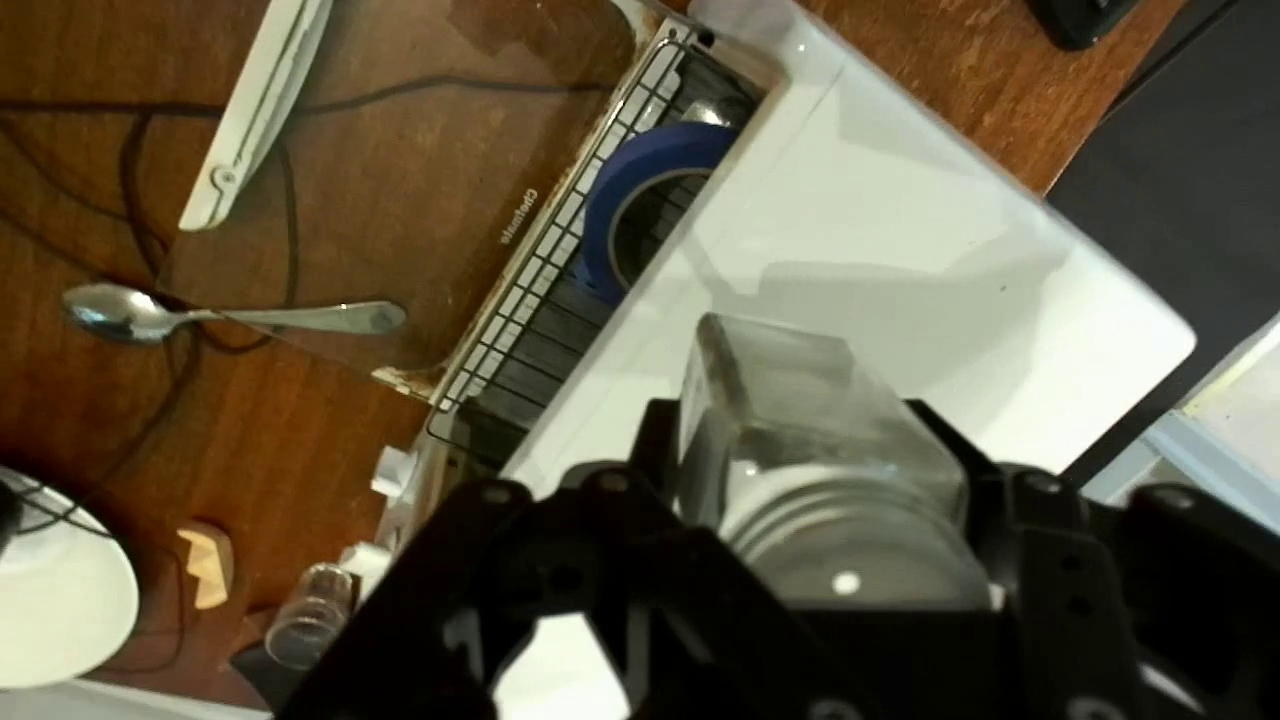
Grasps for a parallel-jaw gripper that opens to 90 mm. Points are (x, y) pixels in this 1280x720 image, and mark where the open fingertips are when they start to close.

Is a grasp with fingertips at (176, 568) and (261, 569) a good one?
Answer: Yes

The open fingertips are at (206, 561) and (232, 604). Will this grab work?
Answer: No

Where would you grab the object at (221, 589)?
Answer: [[182, 553], [247, 554]]

